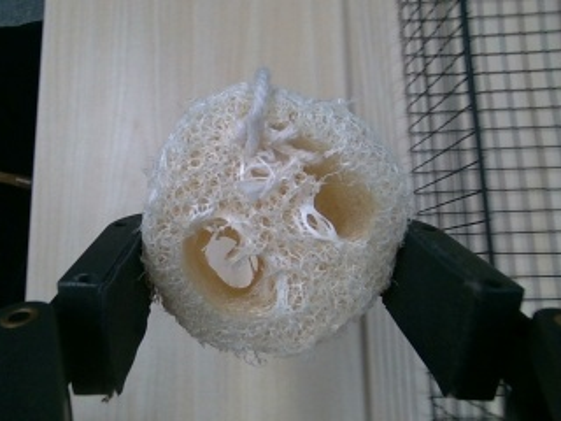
Query: is the loofah thinner than 86 millimetres across
Result: yes
